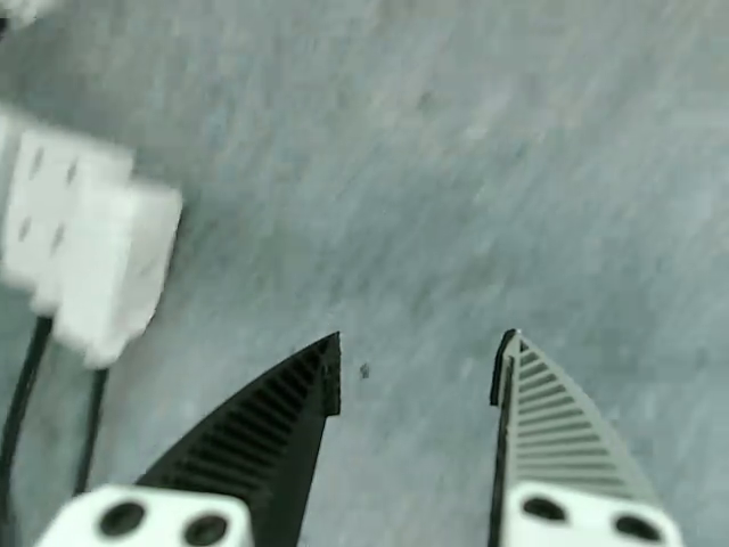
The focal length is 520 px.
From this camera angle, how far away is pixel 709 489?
0.544 ft

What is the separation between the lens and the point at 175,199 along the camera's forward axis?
0.557 feet

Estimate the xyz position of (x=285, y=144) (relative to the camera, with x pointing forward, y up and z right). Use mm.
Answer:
(167, 40, -22)

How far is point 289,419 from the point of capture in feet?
0.34

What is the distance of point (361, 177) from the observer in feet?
0.54

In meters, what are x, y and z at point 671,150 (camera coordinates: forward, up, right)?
(0.157, 0.035, 0.095)

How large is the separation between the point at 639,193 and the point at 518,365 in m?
0.08

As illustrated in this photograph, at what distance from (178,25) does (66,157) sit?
5.4 cm

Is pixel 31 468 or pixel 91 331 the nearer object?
pixel 91 331

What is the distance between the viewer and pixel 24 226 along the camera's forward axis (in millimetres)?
162

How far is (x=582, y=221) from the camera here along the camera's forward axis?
162 mm

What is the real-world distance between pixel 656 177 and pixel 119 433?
0.659 ft

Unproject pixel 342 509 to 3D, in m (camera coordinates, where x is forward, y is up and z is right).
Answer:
(0.181, -0.084, -0.005)

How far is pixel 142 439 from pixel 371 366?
0.09 metres

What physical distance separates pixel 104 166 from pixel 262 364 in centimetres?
8.1

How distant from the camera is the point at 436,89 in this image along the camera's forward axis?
0.16 m

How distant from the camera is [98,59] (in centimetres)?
16.8

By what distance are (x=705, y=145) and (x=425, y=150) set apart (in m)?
0.08

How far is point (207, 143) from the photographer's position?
16.9 centimetres
